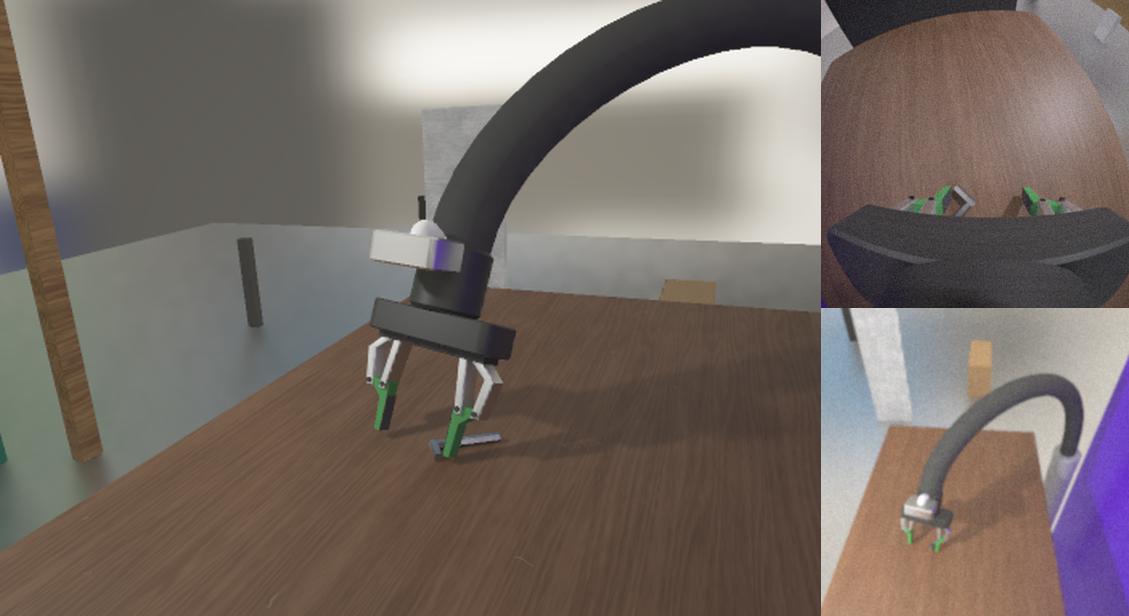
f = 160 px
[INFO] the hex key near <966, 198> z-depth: 5.3 inches
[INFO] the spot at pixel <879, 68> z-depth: 7.8 inches
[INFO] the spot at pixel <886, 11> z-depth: 10.4 inches
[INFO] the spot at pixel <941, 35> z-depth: 8.4 inches
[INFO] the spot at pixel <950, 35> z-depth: 8.4 inches
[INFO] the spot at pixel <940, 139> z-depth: 6.2 inches
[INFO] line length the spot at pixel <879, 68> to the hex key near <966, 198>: 9.5 inches
